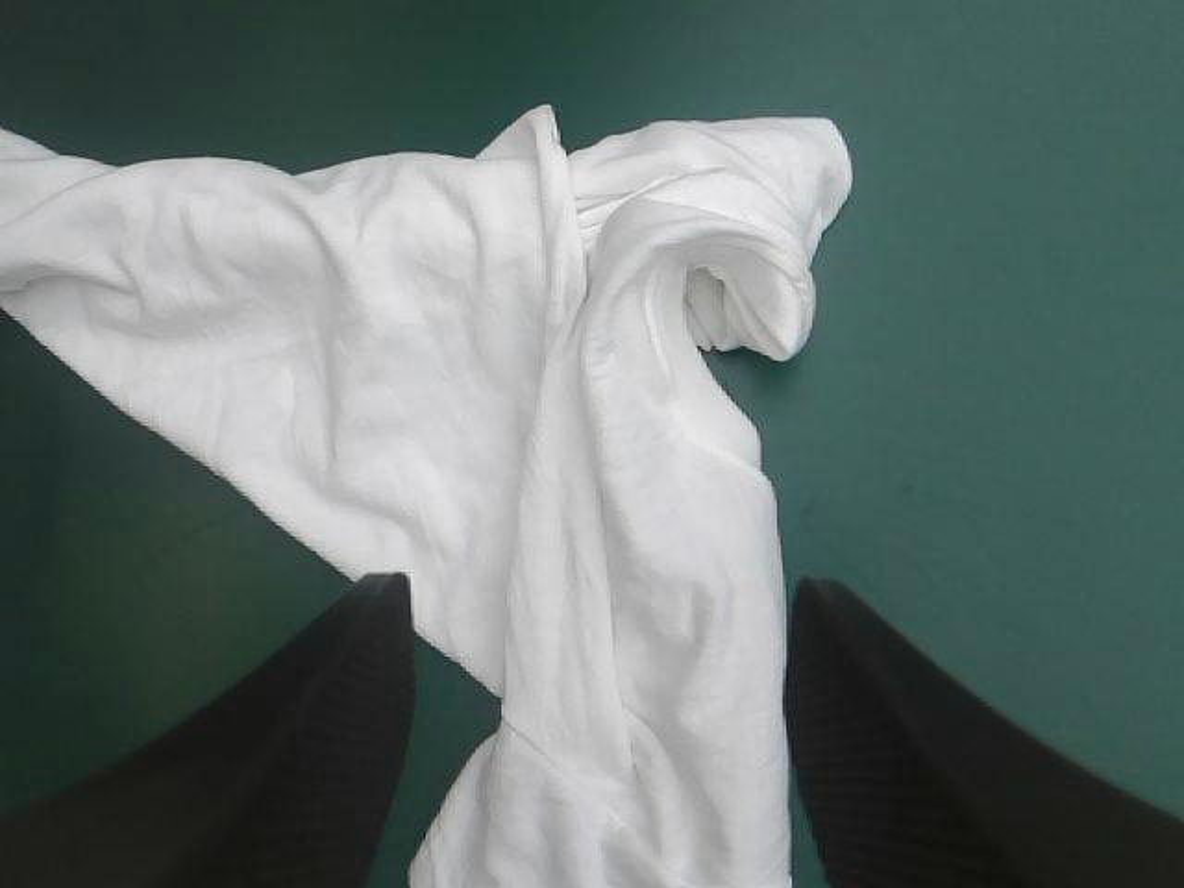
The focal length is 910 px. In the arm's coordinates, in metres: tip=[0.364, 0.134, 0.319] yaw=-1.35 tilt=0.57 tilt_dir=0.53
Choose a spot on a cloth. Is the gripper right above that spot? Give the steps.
Cloth: at (433, 356)
Spot straight below the gripper: (706, 596)
Gap right in the picture ~ -0.111 m
Gap up in the picture ~ 0.094 m
Picture right, in the arm's axes = (cos(yaw), sin(yaw)) = (cos(-1.35), sin(-1.35)) = (0.219, -0.976)
Picture up, in the arm's axes = (-sin(yaw), cos(yaw)) = (0.976, 0.219)
Move = gap right * picture right + gap up * picture up = -0.111 * (0.219, -0.976) + 0.094 * (0.976, 0.219) = (0.067, 0.129) m
New position = tip + move = (0.364, 0.134) + (0.067, 0.129) = (0.431, 0.263) m
Distance to move = sqrt(0.067**2 + 0.129**2) = 0.145 m
Lined up (within 0.02 m)? 0.145 >= 0.02, so no
